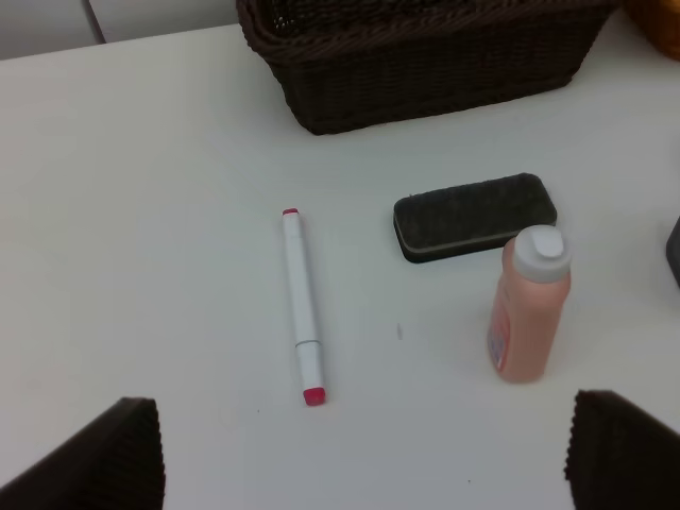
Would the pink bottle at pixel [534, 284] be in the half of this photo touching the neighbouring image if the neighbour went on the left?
no

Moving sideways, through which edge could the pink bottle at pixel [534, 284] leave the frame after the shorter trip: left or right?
right

